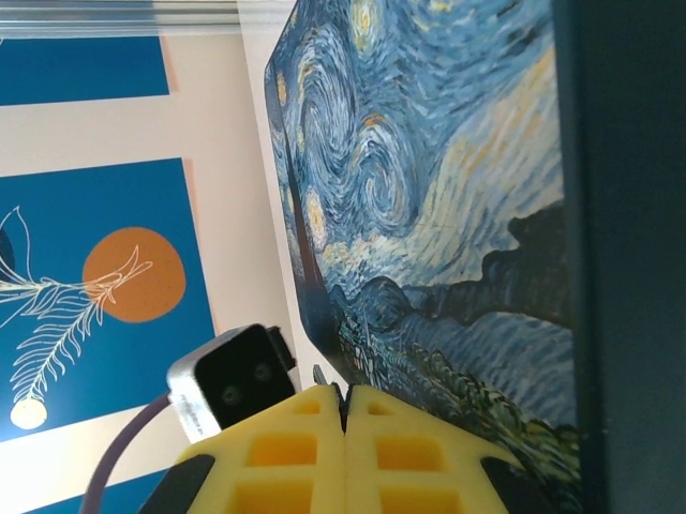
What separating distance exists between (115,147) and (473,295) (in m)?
0.771

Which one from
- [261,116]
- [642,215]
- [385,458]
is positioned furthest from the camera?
[261,116]

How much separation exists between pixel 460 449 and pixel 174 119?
0.777m

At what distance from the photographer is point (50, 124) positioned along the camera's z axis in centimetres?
66.8

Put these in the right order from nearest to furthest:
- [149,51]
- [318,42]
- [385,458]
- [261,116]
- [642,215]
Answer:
[642,215] < [385,458] < [318,42] < [261,116] < [149,51]

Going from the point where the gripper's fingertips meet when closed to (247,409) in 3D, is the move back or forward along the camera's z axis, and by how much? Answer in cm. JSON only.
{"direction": "forward", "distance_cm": 8.3}

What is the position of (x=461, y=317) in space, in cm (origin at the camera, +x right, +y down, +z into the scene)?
(2.0, 1.0, 7.0)

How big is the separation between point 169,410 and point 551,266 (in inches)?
31.68

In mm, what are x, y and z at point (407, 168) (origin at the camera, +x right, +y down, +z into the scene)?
(12, -16, 78)

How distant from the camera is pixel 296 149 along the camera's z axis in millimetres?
160

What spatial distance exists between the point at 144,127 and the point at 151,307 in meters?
0.308

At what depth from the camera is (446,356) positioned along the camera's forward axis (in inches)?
3.01

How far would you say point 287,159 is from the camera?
0.176 metres

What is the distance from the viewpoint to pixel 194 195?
0.740 metres

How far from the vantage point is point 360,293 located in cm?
12.0

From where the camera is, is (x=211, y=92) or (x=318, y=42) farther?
(x=211, y=92)

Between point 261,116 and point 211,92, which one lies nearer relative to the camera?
point 261,116

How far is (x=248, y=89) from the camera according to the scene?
76.4 centimetres

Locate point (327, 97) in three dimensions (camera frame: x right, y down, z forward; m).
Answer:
(-0.004, -0.046, 0.121)

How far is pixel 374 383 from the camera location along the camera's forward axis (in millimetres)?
124

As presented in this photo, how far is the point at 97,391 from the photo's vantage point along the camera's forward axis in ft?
2.314

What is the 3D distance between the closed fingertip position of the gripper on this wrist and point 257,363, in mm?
101

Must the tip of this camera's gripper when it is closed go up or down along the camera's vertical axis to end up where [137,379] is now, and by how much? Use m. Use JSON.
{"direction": "down", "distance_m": 0.179}

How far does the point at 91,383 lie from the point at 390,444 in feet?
2.570

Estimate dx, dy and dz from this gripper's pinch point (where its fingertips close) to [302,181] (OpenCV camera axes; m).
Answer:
(-0.016, -0.062, 0.065)

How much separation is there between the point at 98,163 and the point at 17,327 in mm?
292

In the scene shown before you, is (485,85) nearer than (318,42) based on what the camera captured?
Yes
